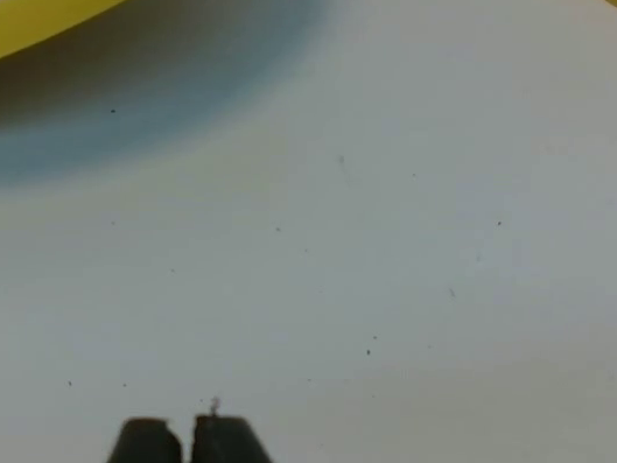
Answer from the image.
Measured from the camera, the closer of pixel (330, 19) and pixel (568, 211) is pixel (568, 211).
Pixel (90, 418) has a depth from the camera of 281 mm.
Between pixel (204, 180) and pixel (429, 13), the object deeper in the scene is pixel (429, 13).
From the lens, pixel (37, 77) is about 400 mm away.
The estimated distance from pixel (330, 19) to pixel (568, 211) is 137 mm.
The estimated depth of pixel (179, 189) from the camera is 352 mm.
